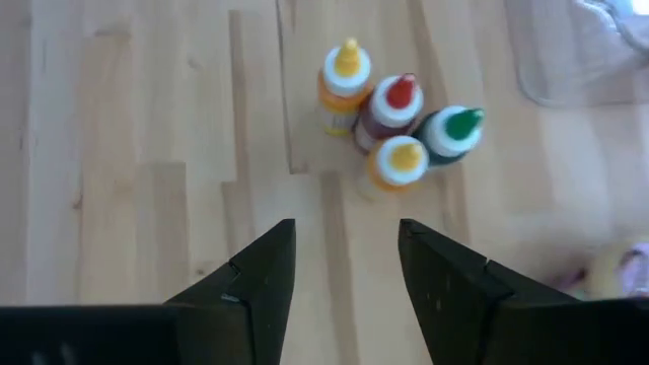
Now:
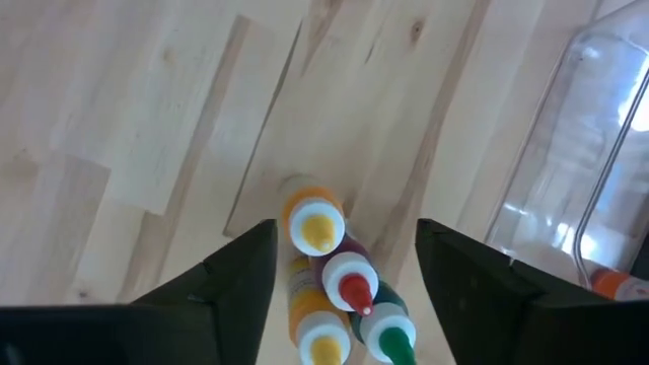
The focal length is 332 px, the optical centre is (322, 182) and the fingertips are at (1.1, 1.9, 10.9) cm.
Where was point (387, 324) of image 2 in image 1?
[450, 111]
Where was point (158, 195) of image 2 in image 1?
[226, 165]
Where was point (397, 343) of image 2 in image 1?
[464, 120]
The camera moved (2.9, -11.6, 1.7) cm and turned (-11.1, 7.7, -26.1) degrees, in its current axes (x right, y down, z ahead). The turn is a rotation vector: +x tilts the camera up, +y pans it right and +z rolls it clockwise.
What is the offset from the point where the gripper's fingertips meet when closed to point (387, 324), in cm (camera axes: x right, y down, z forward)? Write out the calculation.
Match in image 1: (450, 111)
Lens distortion: small
Corrected for the turn = (450, 111) rotated by (11.1, -7.7, 26.1) degrees = (439, 103)
Shift in y = 103 - 324 = -221 px
Pixels from centre = 103 - 182 = -79 px
Depth = (focal length × move down - pixels from centre × move ahead) / shift = (332 × (-11.6) - (-79) × 1.7) / (-221) = (-3851.2 - (-134.3)) / (-221) = -3716.9 / (-221) = 16.8 cm
Right of the camera = (x - centre x) × depth / focal length = (387 - 322) × 16.8 / 332 = 3.3 cm
Down from the camera = (y - centre y) × depth / focal length = (324 - 182) × 16.8 / 332 = 7.2 cm
Offset = (right, down, depth) - fingertips = (3.3, 7.2, 16.8) - (1.1, 1.9, 10.9) = (2.2, 5.3, 5.9) cm
Between the fingers? no
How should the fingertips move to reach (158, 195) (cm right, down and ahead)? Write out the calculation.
Match in image 1: (226, 165)
Lens distortion: small
Corrected for the turn = (226, 165) rotated by (11.1, -7.7, 26.1) degrees = (206, 43)
Shift in y = 43 - 195 = -152 px
Pixels from centre = 43 - 182 = -139 px
Depth = (focal length × move down - pixels from centre × move ahead) / shift = (332 × (-11.6) - (-139) × 1.7) / (-152) = (-3851.2 - (-236.3)) / (-152) = -3614.9 / (-152) = 23.8 cm
Right of the camera = (x - centre x) × depth / focal length = (158 - 322) × 23.8 / 332 = -11.8 cm
Down from the camera = (y - centre y) × depth / focal length = (195 - 182) × 23.8 / 332 = 0.9 cm
Offset = (right, down, depth) - fingertips = (-11.8, 0.9, 23.8) - (1.1, 1.9, 10.9) = (-12.9, -1.0, 12.9) cm
Between the fingers? no
